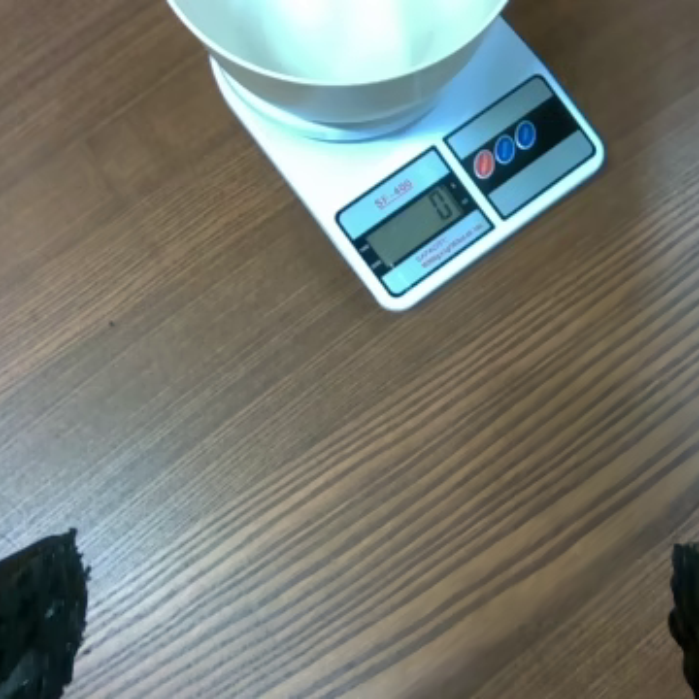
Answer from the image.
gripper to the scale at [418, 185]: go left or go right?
Right, I think.
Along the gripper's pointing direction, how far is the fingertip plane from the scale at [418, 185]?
Still 0.268 meters.
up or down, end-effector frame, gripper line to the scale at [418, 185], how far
Roughly 0.004 meters up.
